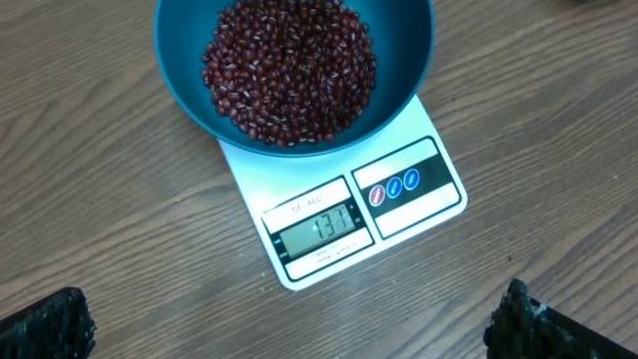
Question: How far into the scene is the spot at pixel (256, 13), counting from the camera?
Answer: 30 centimeters

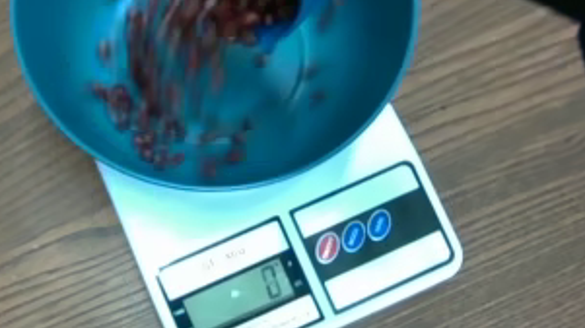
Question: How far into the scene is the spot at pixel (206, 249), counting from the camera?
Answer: 31 centimeters

